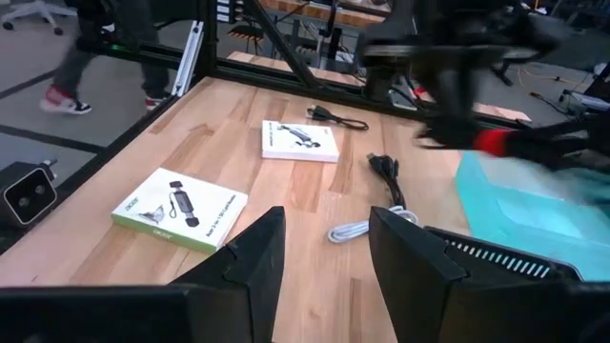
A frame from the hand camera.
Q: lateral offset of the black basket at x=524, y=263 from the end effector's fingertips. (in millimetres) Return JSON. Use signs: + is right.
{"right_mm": 211}
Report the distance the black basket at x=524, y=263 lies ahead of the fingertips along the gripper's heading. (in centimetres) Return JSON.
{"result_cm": 16.5}
